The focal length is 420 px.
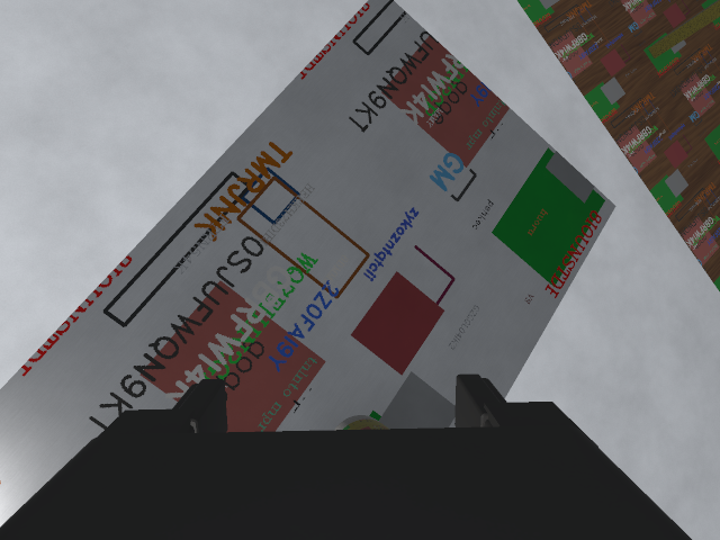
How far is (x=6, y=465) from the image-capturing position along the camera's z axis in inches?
10.66

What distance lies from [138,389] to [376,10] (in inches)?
15.20

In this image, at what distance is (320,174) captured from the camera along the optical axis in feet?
1.170

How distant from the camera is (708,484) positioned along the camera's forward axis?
428 millimetres

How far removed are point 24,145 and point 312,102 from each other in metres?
0.220

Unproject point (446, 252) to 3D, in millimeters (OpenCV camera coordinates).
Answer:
(78, -16, 380)

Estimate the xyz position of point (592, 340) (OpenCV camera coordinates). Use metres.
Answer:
(0.226, 0.069, 0.412)

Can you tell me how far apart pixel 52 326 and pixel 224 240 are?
0.435ft

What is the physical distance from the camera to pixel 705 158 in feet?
4.472

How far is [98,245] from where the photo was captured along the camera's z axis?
303 millimetres

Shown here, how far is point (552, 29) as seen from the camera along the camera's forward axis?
1257mm

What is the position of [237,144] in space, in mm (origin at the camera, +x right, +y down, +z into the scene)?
(-101, -103, 340)

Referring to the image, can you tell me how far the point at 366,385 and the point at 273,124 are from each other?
23.2cm

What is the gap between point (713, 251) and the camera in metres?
1.320

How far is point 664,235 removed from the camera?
455 millimetres

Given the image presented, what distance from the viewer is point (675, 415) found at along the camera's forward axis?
1.405 feet

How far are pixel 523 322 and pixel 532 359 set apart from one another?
0.115 ft
